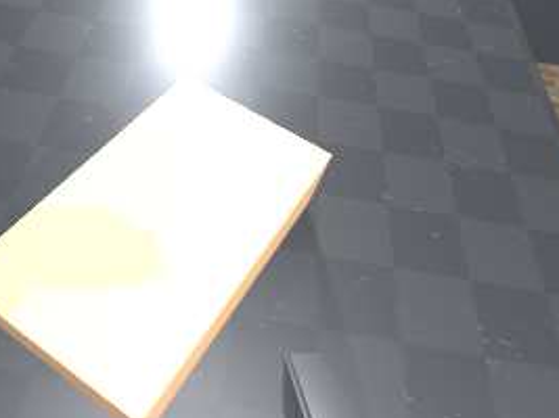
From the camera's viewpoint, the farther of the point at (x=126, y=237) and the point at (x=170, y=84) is the point at (x=170, y=84).
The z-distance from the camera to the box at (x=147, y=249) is 0.234 meters.
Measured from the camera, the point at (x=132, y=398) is 0.190 meters away.
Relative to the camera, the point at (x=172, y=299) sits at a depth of 0.222 meters.
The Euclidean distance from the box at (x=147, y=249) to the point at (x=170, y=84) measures 0.214 meters.
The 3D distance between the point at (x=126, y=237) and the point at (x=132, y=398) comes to 0.086 meters.
